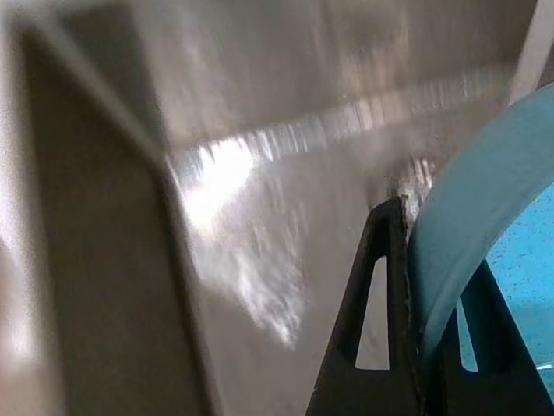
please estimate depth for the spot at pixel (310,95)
18.1 inches.
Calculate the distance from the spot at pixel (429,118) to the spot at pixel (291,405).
12.0 inches.
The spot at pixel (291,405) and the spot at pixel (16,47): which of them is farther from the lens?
The spot at pixel (291,405).
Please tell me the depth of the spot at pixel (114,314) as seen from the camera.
12.5 inches.
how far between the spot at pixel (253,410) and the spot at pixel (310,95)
10.8 inches.
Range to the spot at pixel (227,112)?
18.1 inches.
